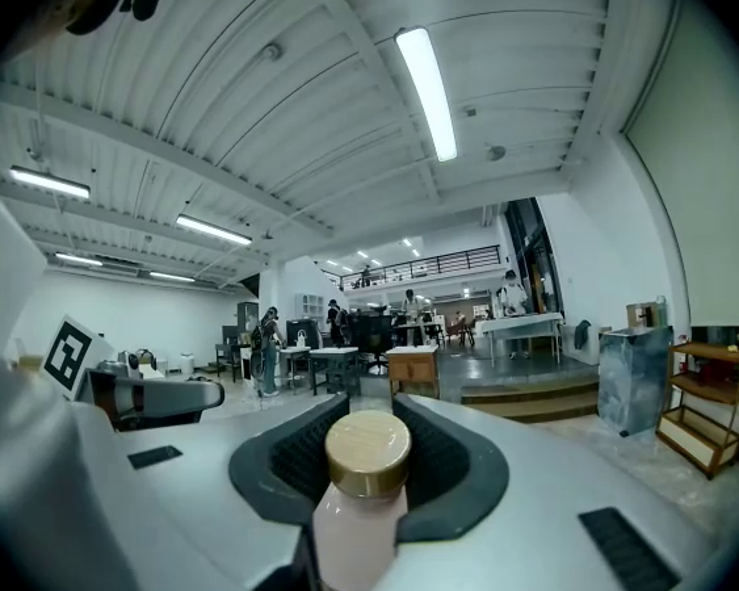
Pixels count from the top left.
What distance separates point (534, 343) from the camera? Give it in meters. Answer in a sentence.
The depth is 3.08 metres.
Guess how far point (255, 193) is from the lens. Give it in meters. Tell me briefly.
Depth: 2.10 metres.
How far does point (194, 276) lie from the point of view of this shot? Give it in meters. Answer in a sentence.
Its depth is about 4.24 metres.
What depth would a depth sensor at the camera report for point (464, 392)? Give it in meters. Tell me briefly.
About 2.18 metres from the camera.
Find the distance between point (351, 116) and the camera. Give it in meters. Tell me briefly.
Roughly 1.38 metres.
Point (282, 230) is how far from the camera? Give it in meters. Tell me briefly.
Estimated at 3.29 metres.
